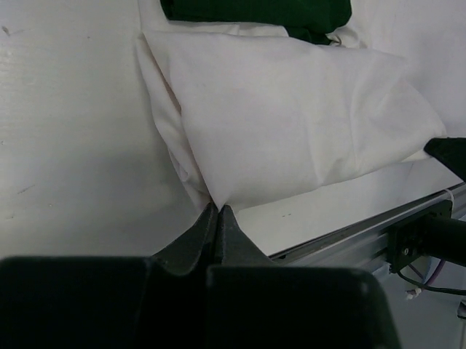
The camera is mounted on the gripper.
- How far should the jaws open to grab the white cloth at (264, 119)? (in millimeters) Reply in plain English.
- The real width of the white cloth at (264, 119) is roughly 116 millimeters.
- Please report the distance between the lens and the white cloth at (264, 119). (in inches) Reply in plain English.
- The camera is separated from the white cloth at (264, 119) by 7.0 inches.
